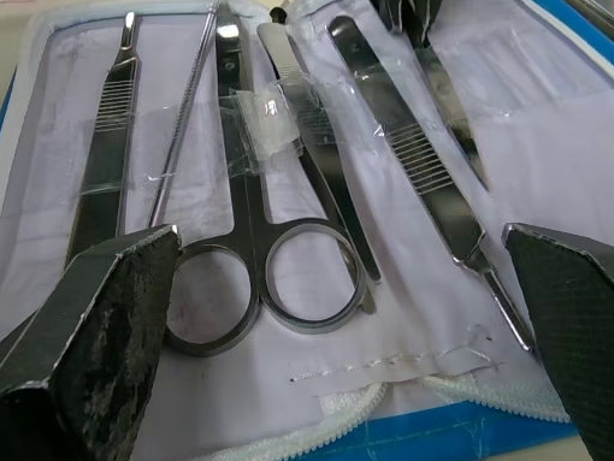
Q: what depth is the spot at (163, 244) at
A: around 9 cm
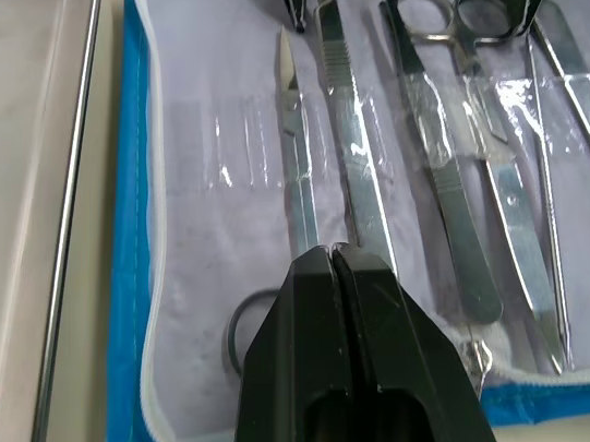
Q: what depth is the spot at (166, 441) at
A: around 9 cm
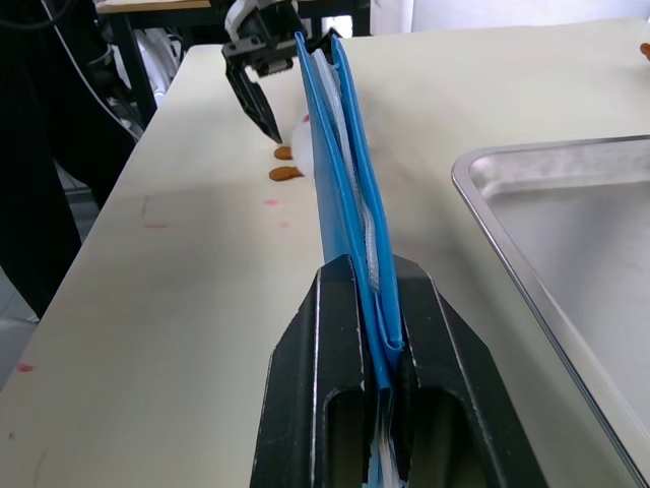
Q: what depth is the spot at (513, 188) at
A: around 28 cm
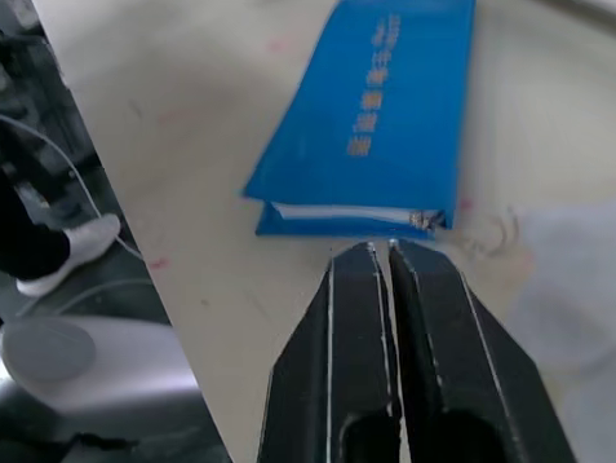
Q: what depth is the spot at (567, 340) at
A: around 16 cm
